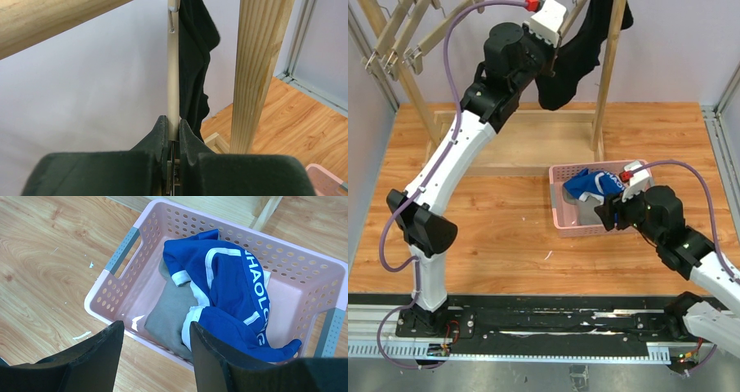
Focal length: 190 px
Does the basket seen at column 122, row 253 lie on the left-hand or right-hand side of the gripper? left
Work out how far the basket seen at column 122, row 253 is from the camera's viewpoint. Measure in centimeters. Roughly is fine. 28
